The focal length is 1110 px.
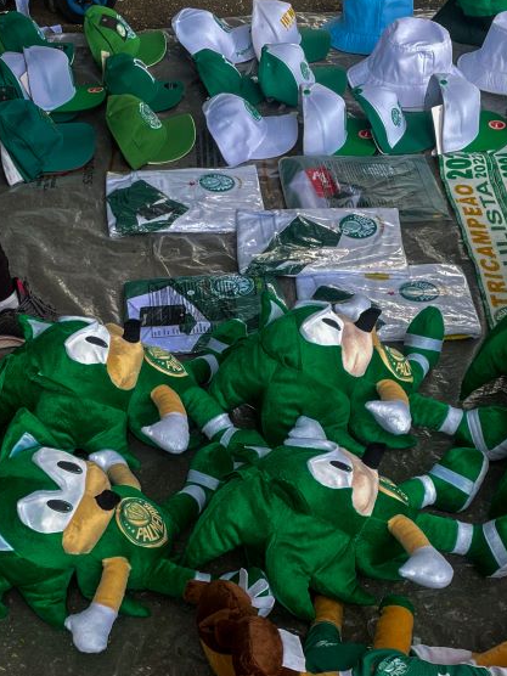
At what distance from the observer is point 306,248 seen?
2.56 metres

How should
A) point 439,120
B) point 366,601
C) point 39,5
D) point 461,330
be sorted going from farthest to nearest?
point 39,5, point 439,120, point 461,330, point 366,601

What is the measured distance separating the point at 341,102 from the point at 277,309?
943 mm

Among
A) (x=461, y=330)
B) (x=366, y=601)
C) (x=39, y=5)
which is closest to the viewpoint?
(x=366, y=601)

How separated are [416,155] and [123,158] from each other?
2.41 ft

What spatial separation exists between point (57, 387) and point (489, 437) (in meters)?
0.78

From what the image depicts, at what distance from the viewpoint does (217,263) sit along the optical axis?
8.43 feet

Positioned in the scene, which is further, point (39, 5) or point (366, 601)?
point (39, 5)

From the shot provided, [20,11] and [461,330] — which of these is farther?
[20,11]

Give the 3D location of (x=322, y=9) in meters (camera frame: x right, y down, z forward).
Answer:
(0.21, -0.99, 3.60)

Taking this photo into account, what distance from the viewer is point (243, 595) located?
4.97 feet

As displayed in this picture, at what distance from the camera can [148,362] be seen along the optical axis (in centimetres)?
202

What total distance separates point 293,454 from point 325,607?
9.8 inches

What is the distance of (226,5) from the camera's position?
360 centimetres

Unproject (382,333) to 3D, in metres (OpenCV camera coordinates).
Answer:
(0.27, 0.00, 2.35)

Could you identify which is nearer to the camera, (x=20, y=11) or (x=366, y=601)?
(x=366, y=601)

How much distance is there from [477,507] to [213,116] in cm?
130

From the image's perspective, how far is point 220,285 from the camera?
8.04 feet

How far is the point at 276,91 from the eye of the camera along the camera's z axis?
2.95 metres

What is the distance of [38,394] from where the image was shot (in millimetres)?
1937

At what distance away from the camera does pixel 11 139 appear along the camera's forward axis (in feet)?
8.91

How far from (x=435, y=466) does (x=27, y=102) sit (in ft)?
4.60

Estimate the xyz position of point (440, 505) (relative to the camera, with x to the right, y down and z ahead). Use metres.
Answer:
(0.33, 0.29, 1.94)
